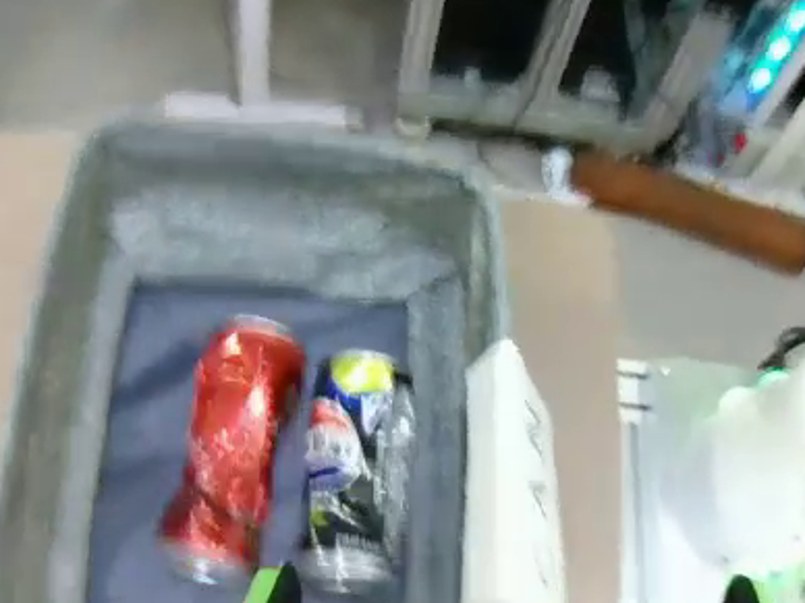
- Would shifting the black can seen at (357, 469) a little to the right in the picture bring it closer to the red can seen at (233, 446) there?
- no
- Looking from the camera, where would a wedge on the black can seen at (357, 469) stop it from drifting sideways into the red can seen at (233, 446), left or right?
- left
